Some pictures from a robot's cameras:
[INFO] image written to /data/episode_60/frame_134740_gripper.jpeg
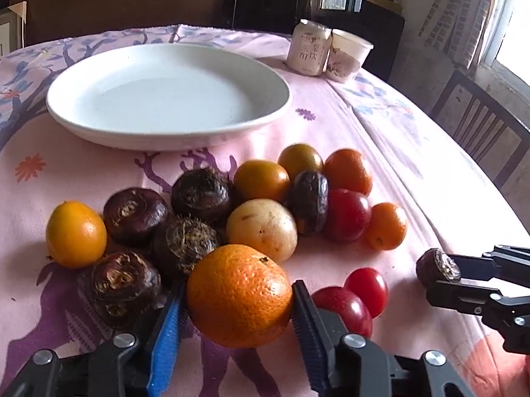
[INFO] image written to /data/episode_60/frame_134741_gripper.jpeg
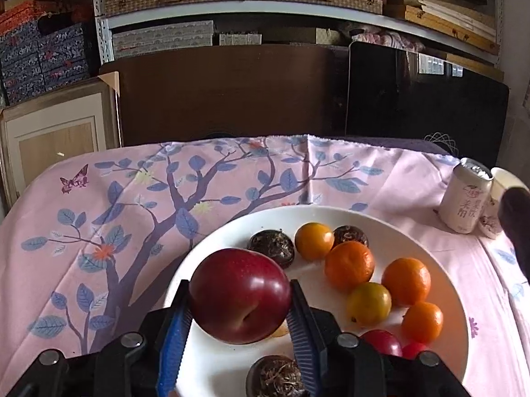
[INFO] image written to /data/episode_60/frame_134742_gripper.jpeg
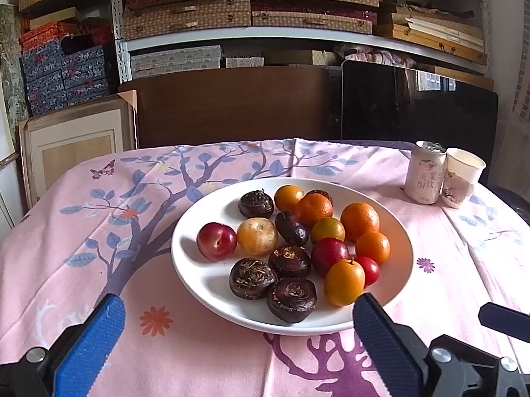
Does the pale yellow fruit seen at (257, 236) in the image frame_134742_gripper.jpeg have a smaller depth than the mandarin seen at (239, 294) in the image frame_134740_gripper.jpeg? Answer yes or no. No.
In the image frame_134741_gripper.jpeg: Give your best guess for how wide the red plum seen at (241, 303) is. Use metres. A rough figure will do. About 0.04 m.
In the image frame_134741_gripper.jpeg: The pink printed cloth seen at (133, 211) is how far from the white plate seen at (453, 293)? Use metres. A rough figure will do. About 0.37 m.
